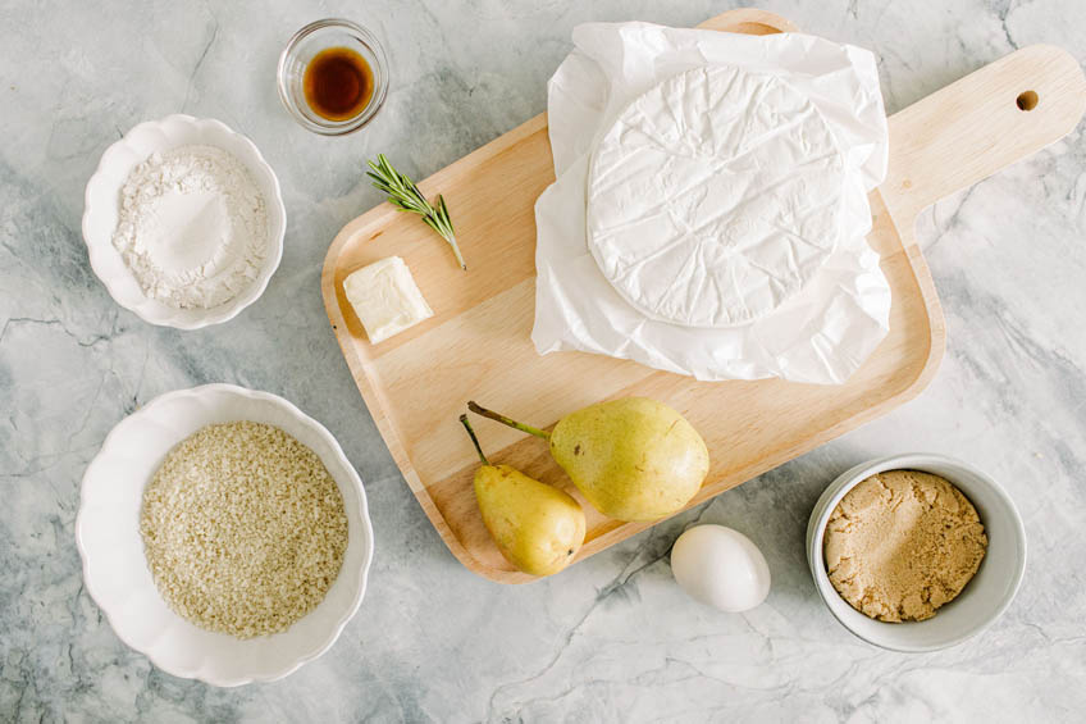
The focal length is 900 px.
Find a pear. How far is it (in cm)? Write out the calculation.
Position in the image: (626, 456)
Endpoints: (468, 405), (703, 477)
Size in pixels = √((703 - 468)² + (477 - 405)²) = 246 px
Physical size ≈ 11.7 cm
Distance = focal length · physical size / size in pixels = 900 · 11.7 / 246 = 42.8 cm
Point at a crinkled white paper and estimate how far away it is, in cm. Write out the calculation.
Position in the image: (767, 338)
Endpoints: (580, 26), (831, 382)
Size in pixels = √((831 - 580)² + (382 - 26)²) = 436 px
Physical size ≈ 21.8 cm
Distance = focal length · physical size / size in pixels = 900 · 21.8 / 436 = 45.0 cm
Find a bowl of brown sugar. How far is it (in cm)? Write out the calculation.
Position in the image: (915, 551)
Endpoints: (807, 543), (1025, 556)
Size in pixels = √((1025 - 807)² + (556 - 543)²) = 218 px
Physical size ≈ 11.3 cm
Distance = focal length · physical size / size in pixels = 900 · 11.3 / 218 = 46.7 cm
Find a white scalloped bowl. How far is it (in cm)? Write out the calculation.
Position in the image: (129, 564)
Endpoints: (129, 415), (286, 674)
Size in pixels = √((286 - 129)² + (674 - 415)²) = 303 px
Physical size ≈ 15.4 cm
Distance = focal length · physical size / size in pixels = 900 · 15.4 / 303 = 45.7 cm
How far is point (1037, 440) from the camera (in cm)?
50.4
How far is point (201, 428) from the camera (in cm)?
47.3
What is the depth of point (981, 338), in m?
0.501
